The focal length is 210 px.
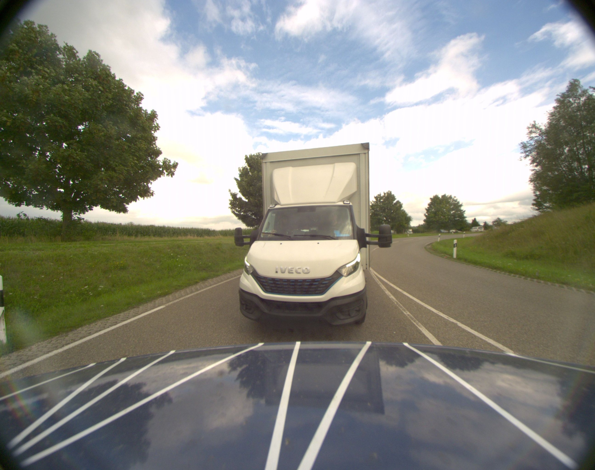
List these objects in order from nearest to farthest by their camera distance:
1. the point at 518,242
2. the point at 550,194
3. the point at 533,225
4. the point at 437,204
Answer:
the point at 518,242 < the point at 533,225 < the point at 550,194 < the point at 437,204

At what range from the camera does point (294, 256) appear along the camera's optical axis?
10.5 ft

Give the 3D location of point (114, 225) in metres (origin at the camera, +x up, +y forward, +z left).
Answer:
(1.29, 23.67, 20.91)

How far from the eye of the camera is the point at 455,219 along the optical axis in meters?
56.7

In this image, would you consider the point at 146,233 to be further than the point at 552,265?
Yes

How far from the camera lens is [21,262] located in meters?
5.49

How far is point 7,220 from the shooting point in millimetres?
17263

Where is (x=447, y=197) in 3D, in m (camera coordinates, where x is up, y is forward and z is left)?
(10.95, 57.02, -40.55)

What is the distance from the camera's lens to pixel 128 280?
6869 millimetres

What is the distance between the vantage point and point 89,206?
1112cm

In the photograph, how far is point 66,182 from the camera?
10487 mm

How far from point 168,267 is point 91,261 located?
2.19 metres

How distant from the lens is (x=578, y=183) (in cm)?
1616

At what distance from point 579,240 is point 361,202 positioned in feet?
44.5

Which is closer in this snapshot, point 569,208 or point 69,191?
point 69,191

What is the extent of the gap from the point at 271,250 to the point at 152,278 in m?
6.29

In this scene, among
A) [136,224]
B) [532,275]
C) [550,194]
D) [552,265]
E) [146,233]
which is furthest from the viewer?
[136,224]

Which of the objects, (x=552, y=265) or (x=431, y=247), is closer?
(x=552, y=265)

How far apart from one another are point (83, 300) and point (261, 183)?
5523 mm

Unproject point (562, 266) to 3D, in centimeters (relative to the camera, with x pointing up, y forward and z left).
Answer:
(-130, 938, -1185)

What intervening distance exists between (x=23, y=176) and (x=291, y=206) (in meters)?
14.6

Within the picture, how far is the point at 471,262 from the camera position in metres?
10.8

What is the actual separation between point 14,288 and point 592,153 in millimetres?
29627
